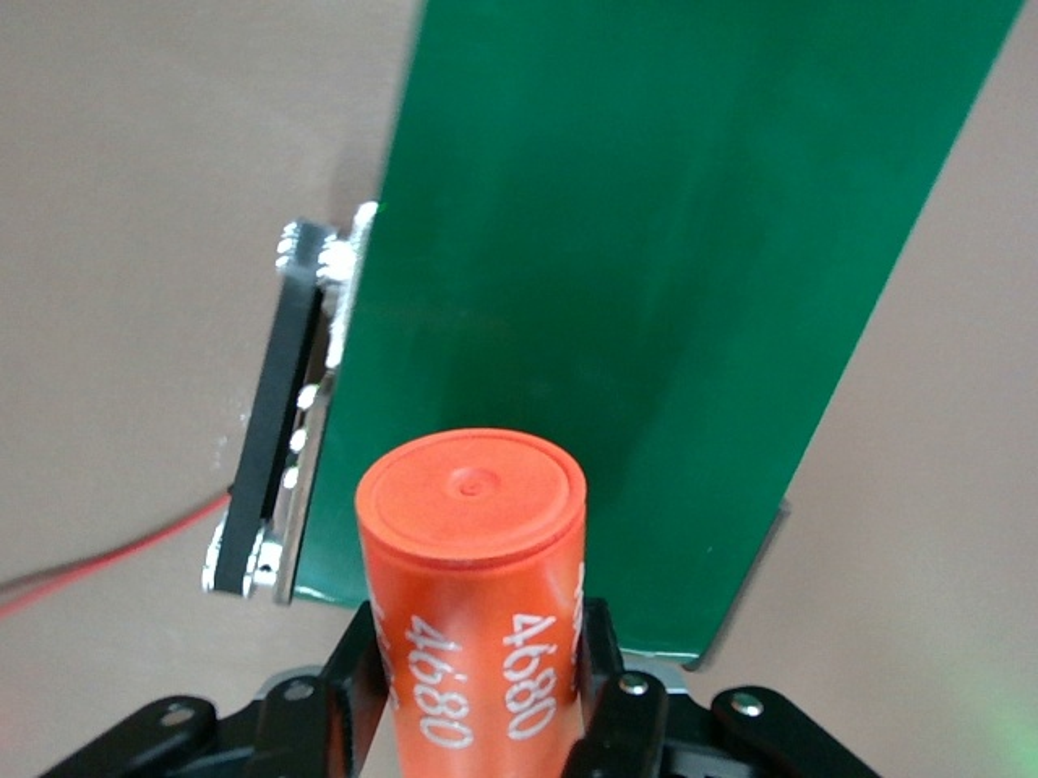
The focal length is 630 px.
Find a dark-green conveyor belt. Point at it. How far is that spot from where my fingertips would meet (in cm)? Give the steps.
Where the fingertips would meet: at (484, 633), depth ≈ 16.4 cm
Dark-green conveyor belt: at (681, 243), depth ≈ 17.6 cm
Ahead = object depth - fingertip depth = 17.6 - 16.4 = 1.2 cm
Right of the fingertips ≈ 5.5 cm
Down from the fingertips ≈ -10.5 cm
Total distance = √(ahead² + right² + down²) = √(1.2² + 5.5² + (-10.5)²) = 11.9 cm
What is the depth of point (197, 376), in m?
0.246
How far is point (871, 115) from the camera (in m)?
0.167
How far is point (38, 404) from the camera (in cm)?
24.4
